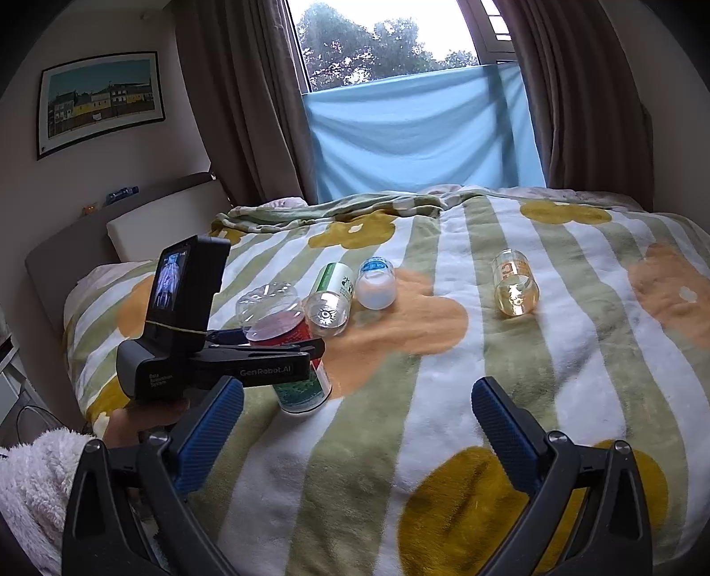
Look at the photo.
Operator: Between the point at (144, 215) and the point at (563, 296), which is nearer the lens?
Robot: the point at (563, 296)
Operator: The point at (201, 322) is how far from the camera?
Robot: 15.8cm
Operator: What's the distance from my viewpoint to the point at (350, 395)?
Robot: 25.3cm
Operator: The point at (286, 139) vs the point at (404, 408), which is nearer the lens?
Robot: the point at (404, 408)
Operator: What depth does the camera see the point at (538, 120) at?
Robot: 75.4cm
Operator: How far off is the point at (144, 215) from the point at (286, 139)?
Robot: 69.7cm
